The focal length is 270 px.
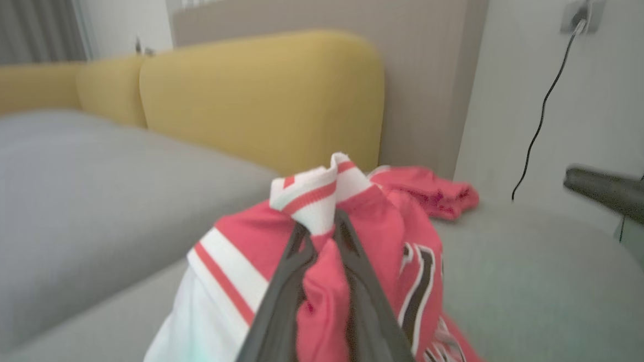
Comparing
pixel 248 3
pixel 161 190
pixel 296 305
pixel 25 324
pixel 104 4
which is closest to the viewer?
pixel 296 305

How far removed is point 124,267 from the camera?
1.280 ft

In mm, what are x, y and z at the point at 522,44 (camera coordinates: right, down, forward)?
(579, -395, 776)

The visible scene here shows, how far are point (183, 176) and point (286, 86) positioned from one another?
0.32 m

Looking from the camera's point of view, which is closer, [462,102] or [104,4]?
[462,102]

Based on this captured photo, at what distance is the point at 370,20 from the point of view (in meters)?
0.80

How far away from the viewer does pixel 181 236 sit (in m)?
0.46

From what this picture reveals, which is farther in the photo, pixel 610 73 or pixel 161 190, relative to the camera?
pixel 610 73

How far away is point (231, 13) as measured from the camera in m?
1.16

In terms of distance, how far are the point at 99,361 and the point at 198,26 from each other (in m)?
1.50

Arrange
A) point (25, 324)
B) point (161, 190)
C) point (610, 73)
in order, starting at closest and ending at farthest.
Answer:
1. point (25, 324)
2. point (161, 190)
3. point (610, 73)

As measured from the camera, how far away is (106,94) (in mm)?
1503

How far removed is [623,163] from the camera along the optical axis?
27.14 inches

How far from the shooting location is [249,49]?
767 mm

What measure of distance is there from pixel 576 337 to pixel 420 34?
729 millimetres

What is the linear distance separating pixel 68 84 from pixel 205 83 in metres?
1.81

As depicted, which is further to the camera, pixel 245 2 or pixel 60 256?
pixel 245 2

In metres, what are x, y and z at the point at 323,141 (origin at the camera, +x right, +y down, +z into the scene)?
(0.003, -0.096, 0.662)

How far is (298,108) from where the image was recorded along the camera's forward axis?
2.163 ft

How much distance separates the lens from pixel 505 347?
19.6 centimetres

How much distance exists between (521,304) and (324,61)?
568mm

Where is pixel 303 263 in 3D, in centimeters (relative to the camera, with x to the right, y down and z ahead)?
(-0.5, 2.4, 7.6)

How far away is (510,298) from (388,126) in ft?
2.15
